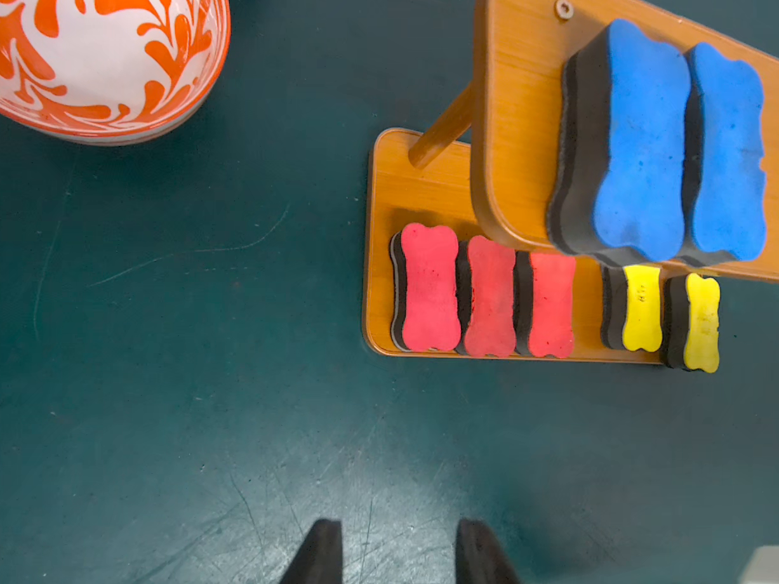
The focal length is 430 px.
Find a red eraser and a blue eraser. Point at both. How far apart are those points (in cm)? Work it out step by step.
Red eraser: at (426, 329), depth: about 24.7 cm
Blue eraser: at (727, 223), depth: about 14.3 cm
Offset in the image plane: about 10.2 cm
Depth offset = 24.7 - 14.3 = 10.4 cm
Straight-line distance = sqrt(offset in the image plane^2 + depth offset^2) = sqrt(10.2^2 + 10.4^2) = 14.6 cm
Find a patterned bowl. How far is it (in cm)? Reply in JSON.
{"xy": [79, 30], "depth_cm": 20.7}
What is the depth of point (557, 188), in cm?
14.3
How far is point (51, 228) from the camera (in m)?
0.211
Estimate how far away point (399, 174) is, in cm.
27.3
